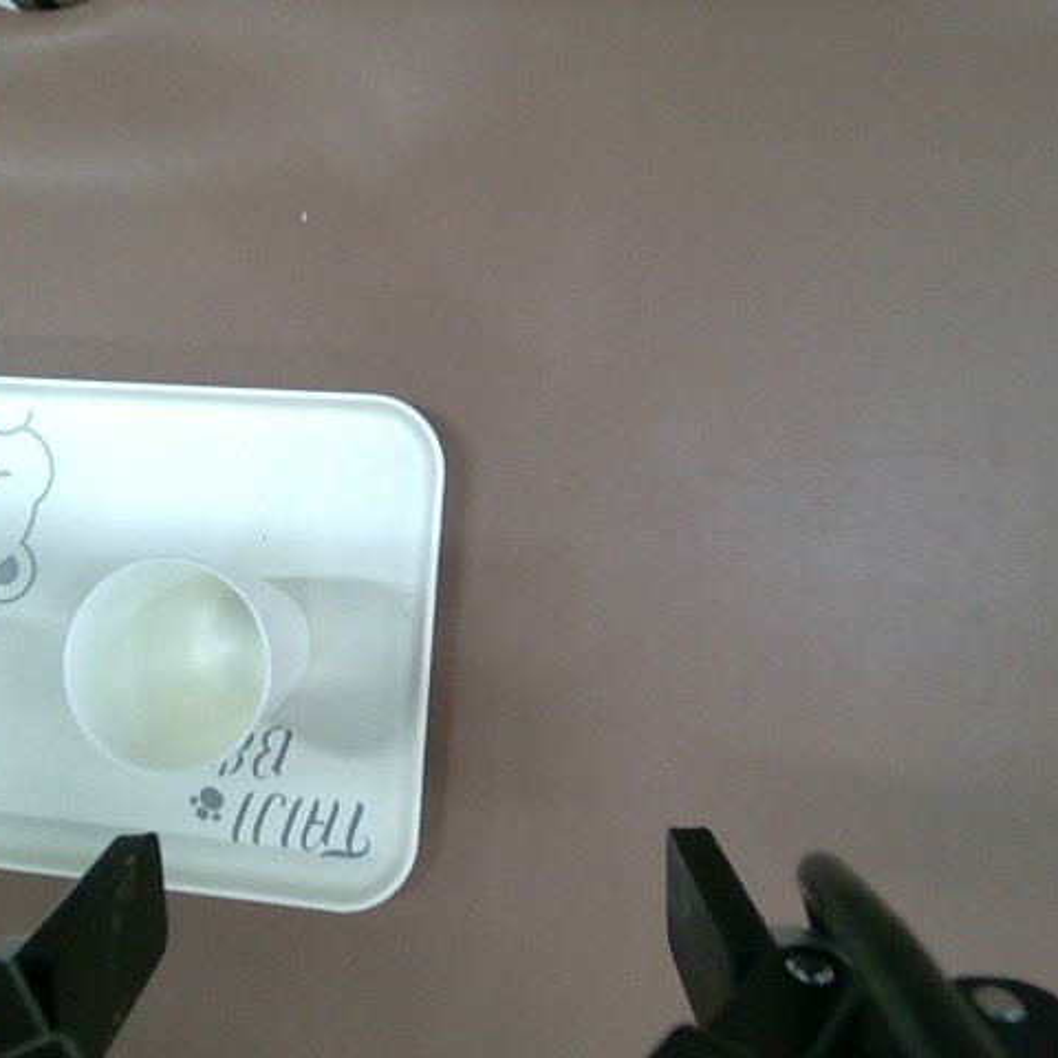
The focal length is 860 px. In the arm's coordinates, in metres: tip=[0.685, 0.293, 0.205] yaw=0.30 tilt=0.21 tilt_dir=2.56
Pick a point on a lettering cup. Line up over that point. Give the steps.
Lettering cup: at (177, 662)
Going straight down, the gripper lands at: (504, 691)
Offset right in the image ≈ -0.145 m
Offset up in the image ≈ 0.012 m
Image right, in the arm's axes = (cos(yaw), sin(yaw)) = (cos(0.30), sin(0.30)) = (0.955, 0.296)
Image up, in the arm's axes = (-sin(yaw), cos(yaw)) = (-0.296, 0.955)
Move = offset right × image right + offset up × image up = -0.145 × (0.955, 0.296) + 0.012 × (-0.296, 0.955) = (-0.142, -0.031) m
New position = tip + move = (0.685, 0.293) + (-0.142, -0.031) = (0.543, 0.262) m
Length of the move = √((-0.142)² + (-0.031)²) = 0.145 m
Lined up to begin with (within 0.02 m)? 0.145 ≥ 0.02, so no
